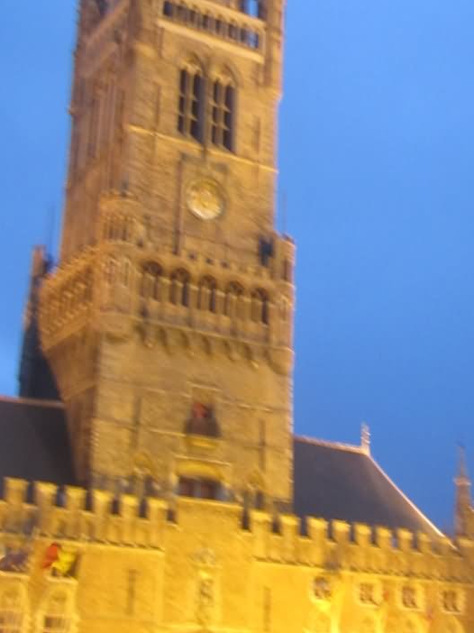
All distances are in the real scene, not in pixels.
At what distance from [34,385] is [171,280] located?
8.60 m

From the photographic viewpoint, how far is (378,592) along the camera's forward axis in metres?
51.8

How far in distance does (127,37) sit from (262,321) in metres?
14.2

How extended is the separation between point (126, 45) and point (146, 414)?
55.5 feet

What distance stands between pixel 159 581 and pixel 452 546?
1520 cm

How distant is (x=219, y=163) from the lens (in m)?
55.0

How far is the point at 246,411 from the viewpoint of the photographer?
5214 cm

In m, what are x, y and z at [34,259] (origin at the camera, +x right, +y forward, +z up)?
(-9.66, 59.50, 2.81)

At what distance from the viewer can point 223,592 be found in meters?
47.4

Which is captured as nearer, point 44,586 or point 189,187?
point 44,586

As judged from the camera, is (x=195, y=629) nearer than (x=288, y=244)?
Yes

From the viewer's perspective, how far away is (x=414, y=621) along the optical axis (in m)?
52.8

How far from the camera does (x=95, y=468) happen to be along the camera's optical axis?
4747 cm

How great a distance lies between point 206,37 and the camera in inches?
2224

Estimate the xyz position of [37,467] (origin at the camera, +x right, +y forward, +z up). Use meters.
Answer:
(-7.49, 47.88, -5.60)

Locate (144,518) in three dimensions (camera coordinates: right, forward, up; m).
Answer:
(-3.35, 46.60, -7.31)

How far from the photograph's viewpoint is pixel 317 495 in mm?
55343

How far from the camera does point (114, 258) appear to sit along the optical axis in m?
50.2

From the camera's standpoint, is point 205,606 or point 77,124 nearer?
point 205,606

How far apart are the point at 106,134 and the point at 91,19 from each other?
834 centimetres

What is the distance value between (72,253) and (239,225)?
7511 mm
